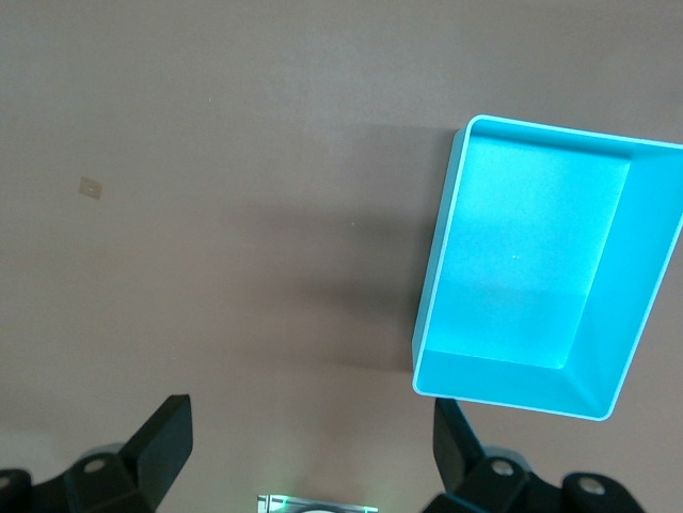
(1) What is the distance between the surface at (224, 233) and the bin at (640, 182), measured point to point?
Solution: 51.9 cm
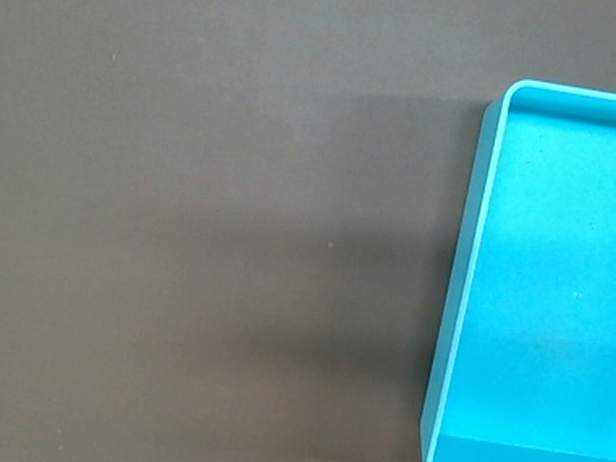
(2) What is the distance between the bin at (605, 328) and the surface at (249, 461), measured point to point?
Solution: 34.9 cm
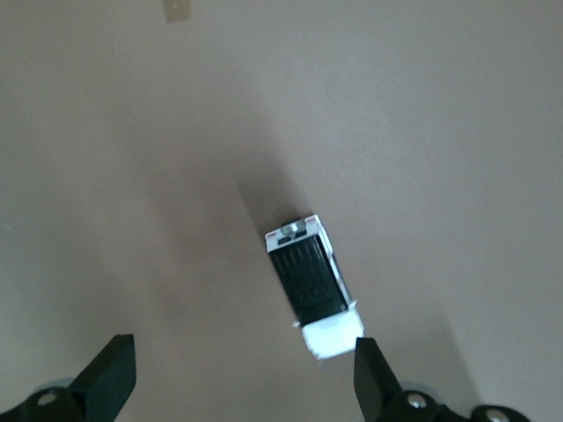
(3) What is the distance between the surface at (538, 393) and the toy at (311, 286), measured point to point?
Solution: 26.0 cm
